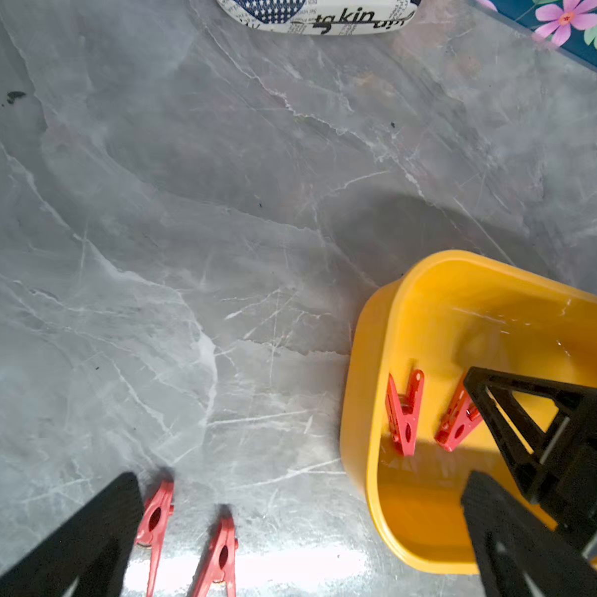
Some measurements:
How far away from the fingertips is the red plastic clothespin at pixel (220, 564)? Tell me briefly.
Distance is 6.0 inches.
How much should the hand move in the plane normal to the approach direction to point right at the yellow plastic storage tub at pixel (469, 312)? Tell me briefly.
It's 5.1 inches right and 1.6 inches down.
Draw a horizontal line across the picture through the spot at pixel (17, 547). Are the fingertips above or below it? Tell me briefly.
The fingertips appear above the spot at pixel (17, 547) in the picture.
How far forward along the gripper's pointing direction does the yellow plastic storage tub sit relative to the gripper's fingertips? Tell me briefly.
Roughly 6.8 inches ahead of the tips.
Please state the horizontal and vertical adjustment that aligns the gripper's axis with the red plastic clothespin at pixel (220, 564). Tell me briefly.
The gripper should go 2.1 inches left and 5.3 inches down.
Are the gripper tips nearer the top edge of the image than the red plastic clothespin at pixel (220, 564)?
Yes.
